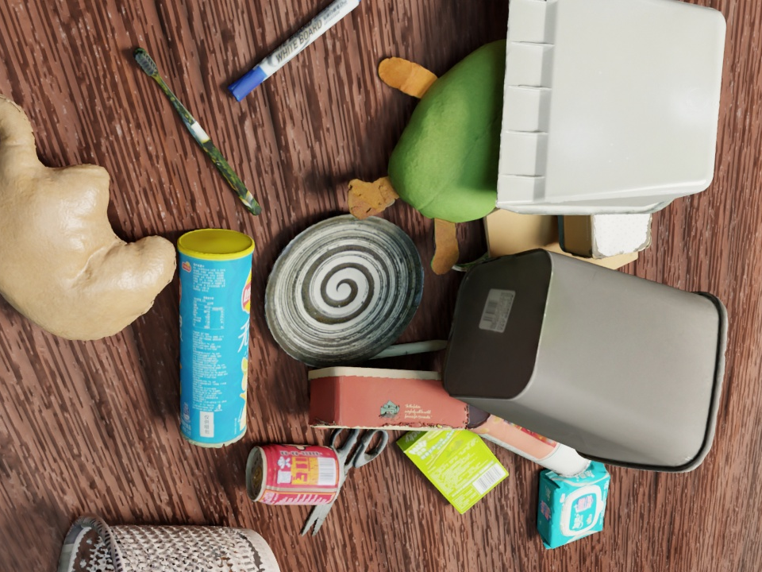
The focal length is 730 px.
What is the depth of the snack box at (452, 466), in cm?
93.4
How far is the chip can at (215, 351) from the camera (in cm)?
72.0
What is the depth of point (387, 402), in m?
0.77
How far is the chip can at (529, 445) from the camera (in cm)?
91.1
